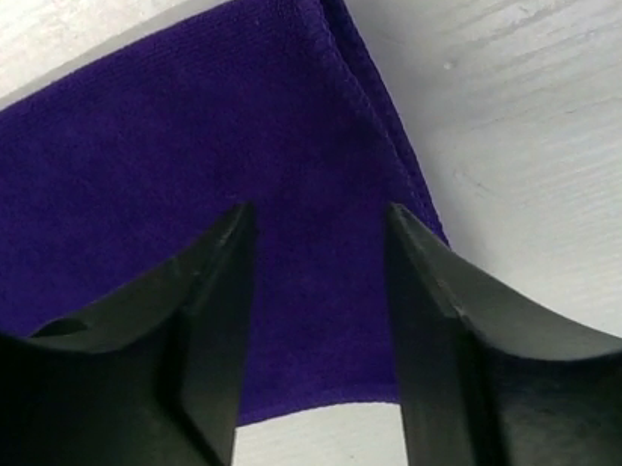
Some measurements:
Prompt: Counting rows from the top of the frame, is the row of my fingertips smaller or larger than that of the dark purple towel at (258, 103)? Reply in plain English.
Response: The row number is larger for the fingertips.

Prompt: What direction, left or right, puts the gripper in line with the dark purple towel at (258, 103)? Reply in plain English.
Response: Left for the dark purple towel at (258, 103).

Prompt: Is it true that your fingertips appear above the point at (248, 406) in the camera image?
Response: Yes.

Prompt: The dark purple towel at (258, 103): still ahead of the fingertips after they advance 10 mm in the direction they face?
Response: yes

